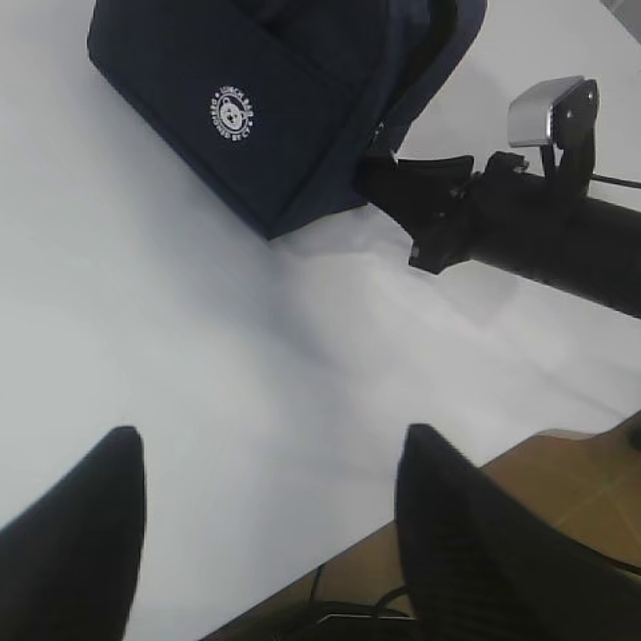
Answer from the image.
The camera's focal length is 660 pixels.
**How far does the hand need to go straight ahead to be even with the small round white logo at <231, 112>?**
The small round white logo at <231, 112>: 13in.

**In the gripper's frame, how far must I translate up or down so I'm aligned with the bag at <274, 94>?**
Go 2in up.

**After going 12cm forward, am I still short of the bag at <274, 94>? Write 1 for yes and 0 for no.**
1

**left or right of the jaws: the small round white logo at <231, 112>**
Left, I think.

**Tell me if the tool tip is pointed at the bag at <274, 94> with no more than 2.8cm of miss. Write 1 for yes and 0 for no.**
0

